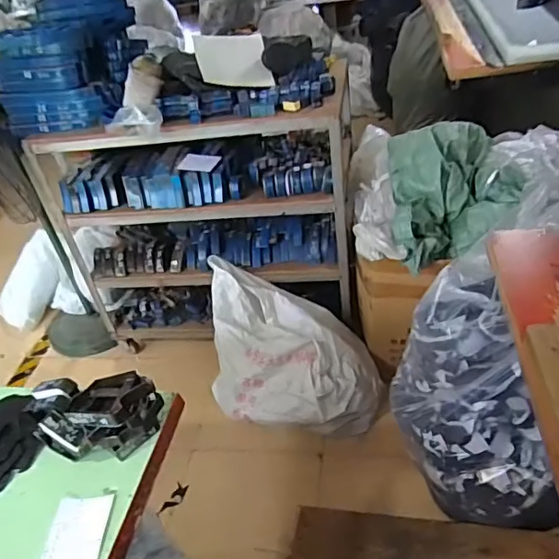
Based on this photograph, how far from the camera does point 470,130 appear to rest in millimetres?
1672

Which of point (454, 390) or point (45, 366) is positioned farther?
point (45, 366)

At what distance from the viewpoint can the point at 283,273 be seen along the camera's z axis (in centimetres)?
208.5

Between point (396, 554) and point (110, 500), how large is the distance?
0.834m

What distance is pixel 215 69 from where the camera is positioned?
1737mm

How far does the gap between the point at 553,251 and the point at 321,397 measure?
102.2cm

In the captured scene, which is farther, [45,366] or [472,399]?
[45,366]

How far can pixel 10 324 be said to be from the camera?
2.655 meters

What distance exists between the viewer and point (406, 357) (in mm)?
1374

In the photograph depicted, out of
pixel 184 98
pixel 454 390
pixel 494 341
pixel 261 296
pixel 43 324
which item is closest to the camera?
pixel 494 341

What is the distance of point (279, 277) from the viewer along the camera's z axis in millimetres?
2082

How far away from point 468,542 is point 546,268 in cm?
95.4

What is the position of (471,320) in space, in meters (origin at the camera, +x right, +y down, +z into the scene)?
(0.413, 0.091, 1.103)

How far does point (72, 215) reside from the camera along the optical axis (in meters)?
1.985

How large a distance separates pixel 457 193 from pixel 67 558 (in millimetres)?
1401

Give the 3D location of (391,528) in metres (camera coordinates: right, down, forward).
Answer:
(0.319, 0.705, 1.380)

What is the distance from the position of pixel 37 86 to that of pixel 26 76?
3.8 cm

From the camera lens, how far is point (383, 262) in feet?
5.512

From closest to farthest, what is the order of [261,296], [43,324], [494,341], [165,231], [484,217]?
[494,341], [484,217], [261,296], [165,231], [43,324]

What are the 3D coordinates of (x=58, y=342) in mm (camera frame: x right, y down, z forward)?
(-1104, 324, 2585)

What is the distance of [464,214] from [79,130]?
4.230 ft

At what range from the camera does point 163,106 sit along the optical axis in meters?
1.754

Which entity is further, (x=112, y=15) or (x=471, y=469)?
(x=112, y=15)
